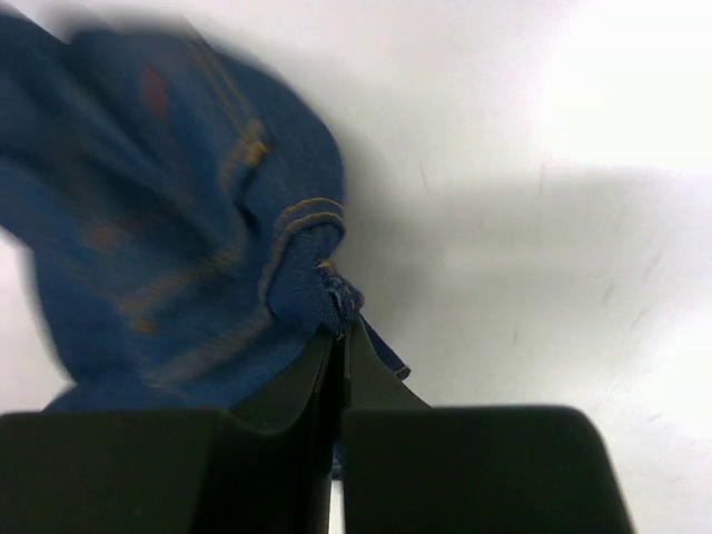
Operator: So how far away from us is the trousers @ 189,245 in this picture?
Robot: 23cm
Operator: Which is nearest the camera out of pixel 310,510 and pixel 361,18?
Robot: pixel 310,510
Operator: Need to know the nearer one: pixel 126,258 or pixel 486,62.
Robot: pixel 486,62
